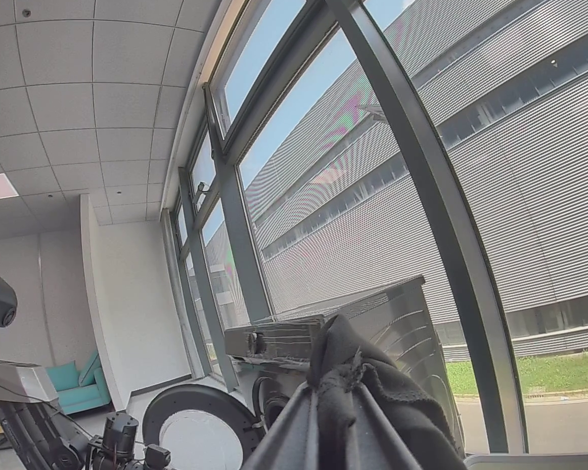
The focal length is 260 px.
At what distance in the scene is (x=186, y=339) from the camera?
471.1 centimetres

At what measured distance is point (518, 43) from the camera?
1.589ft

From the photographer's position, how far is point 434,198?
64.9 cm

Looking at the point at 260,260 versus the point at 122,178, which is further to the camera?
the point at 122,178

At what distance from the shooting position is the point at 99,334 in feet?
10.85

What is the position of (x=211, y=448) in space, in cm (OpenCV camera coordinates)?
(-30.6, 72.2, 73.7)

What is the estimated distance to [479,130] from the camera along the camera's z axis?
2.102 ft

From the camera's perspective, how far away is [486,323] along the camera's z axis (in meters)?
0.55

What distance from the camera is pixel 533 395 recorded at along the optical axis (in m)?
0.50

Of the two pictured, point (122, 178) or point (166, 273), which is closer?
point (122, 178)

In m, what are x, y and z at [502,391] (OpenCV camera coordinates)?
(0.549, 0.428, 0.504)

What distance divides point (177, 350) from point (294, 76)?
504.7cm

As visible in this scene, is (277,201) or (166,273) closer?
(277,201)

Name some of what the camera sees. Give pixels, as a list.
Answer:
- turquoise sofa [76,381]

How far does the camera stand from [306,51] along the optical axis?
120.5 cm

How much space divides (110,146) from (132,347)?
3461mm

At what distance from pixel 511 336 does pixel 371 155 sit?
803mm

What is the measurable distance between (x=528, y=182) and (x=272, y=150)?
4.691 ft
